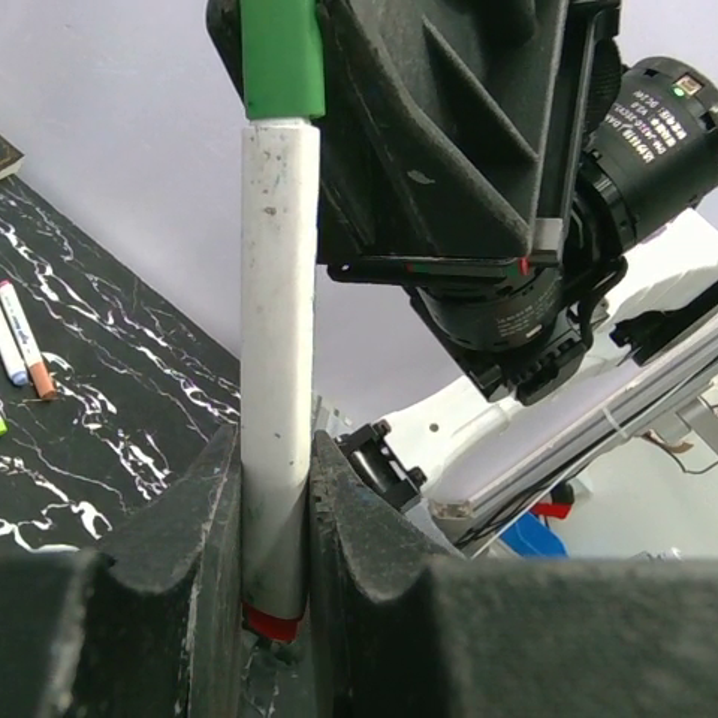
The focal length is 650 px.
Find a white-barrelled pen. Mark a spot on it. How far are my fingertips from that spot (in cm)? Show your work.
Where the fingertips would meet: at (276, 446), depth ≈ 14.9 cm
White-barrelled pen: at (277, 346), depth ≈ 10.8 cm
Forward = object depth - fingertip depth = 10.8 - 14.9 = -4.1 cm
Right of the fingertips ≈ 0.1 cm
Down from the fingertips ≈ -2.2 cm
Total distance = sqrt(forward^2 + right^2 + down^2) = sqrt((-4.1)^2 + 0.1^2 + (-2.2)^2) = 4.7 cm
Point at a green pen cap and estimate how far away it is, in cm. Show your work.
Position in the image: (283, 60)
Edges: (243, 61), (322, 58)
Size in pixels = sqrt((322 - 243)^2 + (61 - 58)^2) = 79 px
Real size ≈ 1.2 cm
Depth = focal length * real size / size in pixels = 650 * 1.2 / 79 = 9.9 cm
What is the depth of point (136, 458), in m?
0.529
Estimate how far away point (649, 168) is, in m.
0.223
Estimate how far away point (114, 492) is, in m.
0.487
